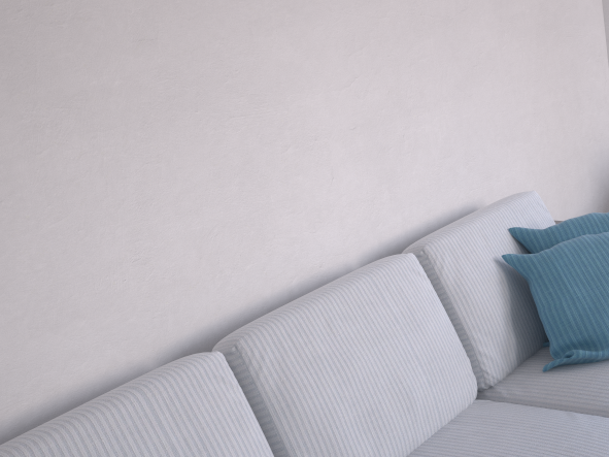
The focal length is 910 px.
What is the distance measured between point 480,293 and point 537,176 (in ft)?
3.11

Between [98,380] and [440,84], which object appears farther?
[440,84]

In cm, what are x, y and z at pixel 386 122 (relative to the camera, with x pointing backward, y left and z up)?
(-245, -22, 29)

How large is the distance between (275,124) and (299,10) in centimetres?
29

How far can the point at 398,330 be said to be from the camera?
6.76 feet

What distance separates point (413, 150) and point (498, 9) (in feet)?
2.23

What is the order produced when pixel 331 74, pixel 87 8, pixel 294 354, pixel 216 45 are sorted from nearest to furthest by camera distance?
pixel 87 8
pixel 294 354
pixel 216 45
pixel 331 74

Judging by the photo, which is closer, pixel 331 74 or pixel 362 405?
pixel 362 405

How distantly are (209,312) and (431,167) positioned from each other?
93cm

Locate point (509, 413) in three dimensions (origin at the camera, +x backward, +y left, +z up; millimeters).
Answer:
(-2082, -466, -419)

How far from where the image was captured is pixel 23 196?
162 cm

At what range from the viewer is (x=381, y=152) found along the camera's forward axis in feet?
7.99

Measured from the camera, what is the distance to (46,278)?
1665 millimetres

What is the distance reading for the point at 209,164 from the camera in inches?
77.3

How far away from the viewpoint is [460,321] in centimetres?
226

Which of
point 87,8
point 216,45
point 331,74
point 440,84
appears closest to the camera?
point 87,8

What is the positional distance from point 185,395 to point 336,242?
757 millimetres

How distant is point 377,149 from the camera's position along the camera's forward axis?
2.42 metres

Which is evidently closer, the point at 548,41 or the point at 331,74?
the point at 331,74

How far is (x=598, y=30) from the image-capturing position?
351 centimetres

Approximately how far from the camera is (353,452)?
1847 millimetres

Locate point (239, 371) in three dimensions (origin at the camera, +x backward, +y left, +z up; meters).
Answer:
(-1.79, 0.13, -0.28)

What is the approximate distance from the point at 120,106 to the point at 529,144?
1715mm
